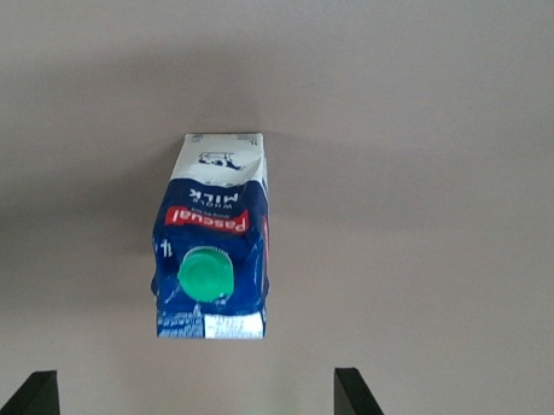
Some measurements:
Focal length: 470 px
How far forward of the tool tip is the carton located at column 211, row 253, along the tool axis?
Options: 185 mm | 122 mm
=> 122 mm
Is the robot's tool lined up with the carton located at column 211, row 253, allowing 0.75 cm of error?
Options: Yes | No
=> No
